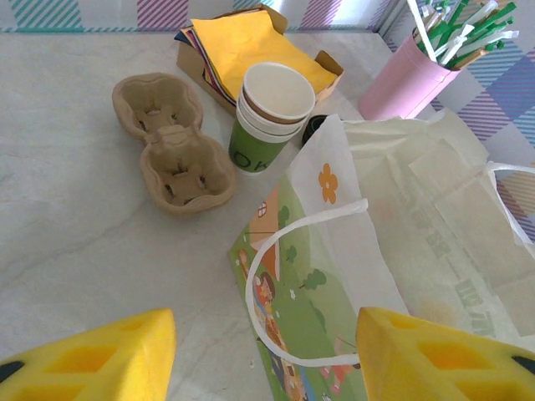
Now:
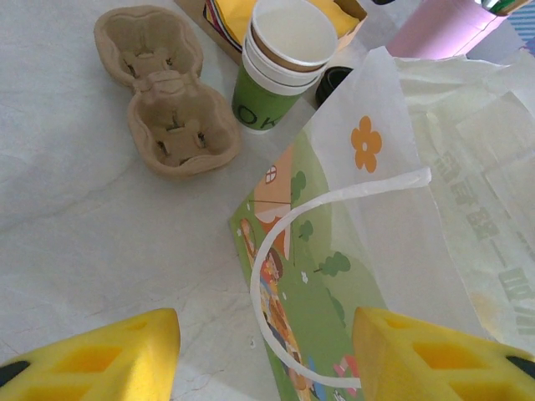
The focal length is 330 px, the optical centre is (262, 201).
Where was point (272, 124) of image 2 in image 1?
[264, 166]
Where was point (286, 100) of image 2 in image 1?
[275, 146]
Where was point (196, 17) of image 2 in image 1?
[197, 78]
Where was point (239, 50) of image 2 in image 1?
[234, 105]
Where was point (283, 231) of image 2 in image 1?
[274, 256]
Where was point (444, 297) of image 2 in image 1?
[384, 291]
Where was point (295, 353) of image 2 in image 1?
[289, 367]
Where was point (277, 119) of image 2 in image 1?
[268, 162]
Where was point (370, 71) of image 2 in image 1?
[328, 131]
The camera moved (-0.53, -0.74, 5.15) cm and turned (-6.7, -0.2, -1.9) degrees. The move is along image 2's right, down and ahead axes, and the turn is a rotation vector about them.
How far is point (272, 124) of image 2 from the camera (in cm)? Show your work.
Same point in image 1: (264, 166)
Lens distortion: small
Without the rotation = (264, 166) rotated by (6.7, 0.2, 1.9) degrees = (267, 126)
Disparity in x = 267 - 272 = -5 px, too small to triangulate
Estimated depth ≈ 40.8 cm
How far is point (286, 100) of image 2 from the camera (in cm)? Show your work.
Same point in image 1: (275, 146)
Lens distortion: small
Without the rotation = (275, 146) rotated by (6.7, 0.2, 1.9) degrees = (279, 106)
Disparity in x = 279 - 286 = -7 px, too small to triangulate
Estimated depth ≈ 35.3 cm
